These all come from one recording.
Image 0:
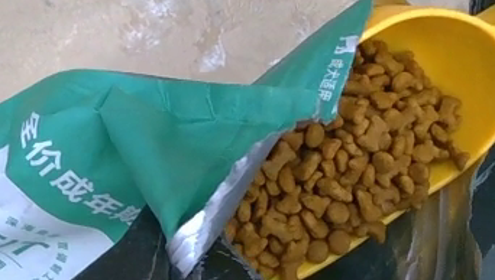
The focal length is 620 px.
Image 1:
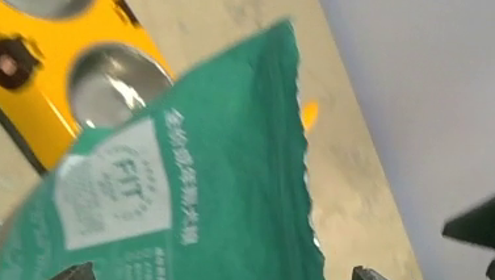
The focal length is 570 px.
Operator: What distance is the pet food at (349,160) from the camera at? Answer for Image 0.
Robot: Around 174 millimetres.
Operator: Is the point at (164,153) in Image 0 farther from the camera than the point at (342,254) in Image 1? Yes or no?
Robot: No.
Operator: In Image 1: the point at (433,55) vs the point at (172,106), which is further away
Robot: The point at (433,55).
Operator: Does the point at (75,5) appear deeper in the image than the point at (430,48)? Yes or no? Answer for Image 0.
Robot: Yes.
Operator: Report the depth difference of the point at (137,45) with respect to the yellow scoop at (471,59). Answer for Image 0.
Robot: Around 230 millimetres.
